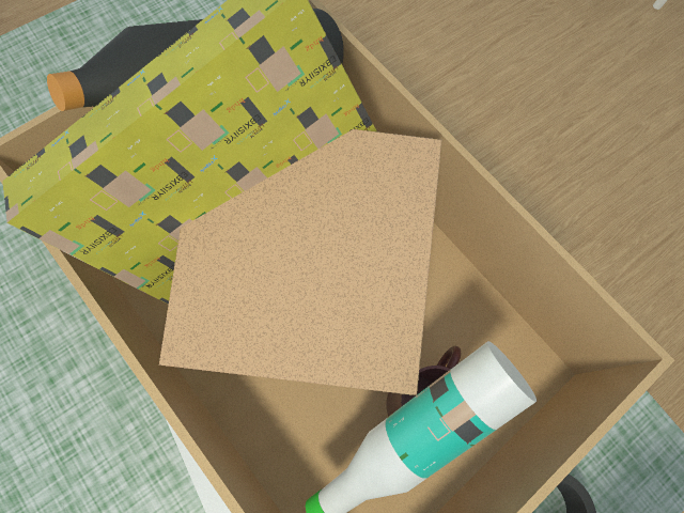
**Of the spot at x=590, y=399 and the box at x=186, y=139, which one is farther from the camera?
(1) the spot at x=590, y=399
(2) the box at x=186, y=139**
(1) the spot at x=590, y=399

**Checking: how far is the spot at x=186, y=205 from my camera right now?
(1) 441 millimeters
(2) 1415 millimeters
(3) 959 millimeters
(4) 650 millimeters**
(1) 441 millimeters

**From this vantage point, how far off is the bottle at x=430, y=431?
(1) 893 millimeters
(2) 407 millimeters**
(2) 407 millimeters

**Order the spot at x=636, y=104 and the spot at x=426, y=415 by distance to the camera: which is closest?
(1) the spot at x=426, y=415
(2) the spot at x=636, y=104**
(1) the spot at x=426, y=415

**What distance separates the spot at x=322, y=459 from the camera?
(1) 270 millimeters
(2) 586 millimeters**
(2) 586 millimeters

